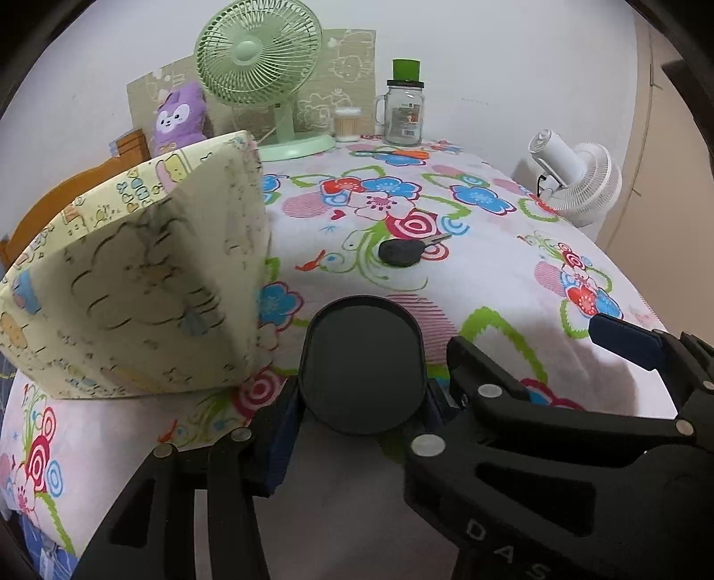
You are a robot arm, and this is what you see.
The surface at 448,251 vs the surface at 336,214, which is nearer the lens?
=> the surface at 448,251
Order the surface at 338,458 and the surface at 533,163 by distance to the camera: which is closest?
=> the surface at 338,458
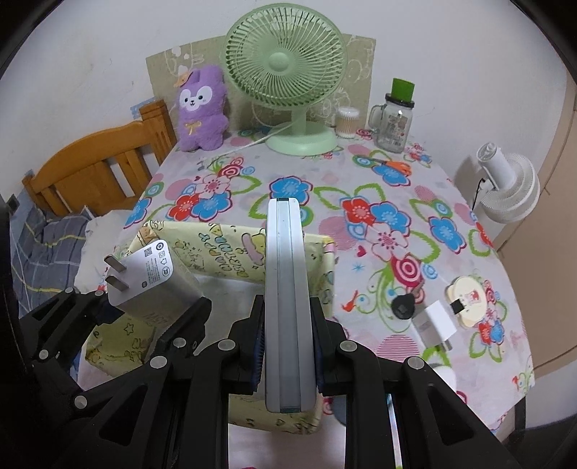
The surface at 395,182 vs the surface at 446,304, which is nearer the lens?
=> the surface at 446,304
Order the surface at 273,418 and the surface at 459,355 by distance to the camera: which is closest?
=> the surface at 273,418
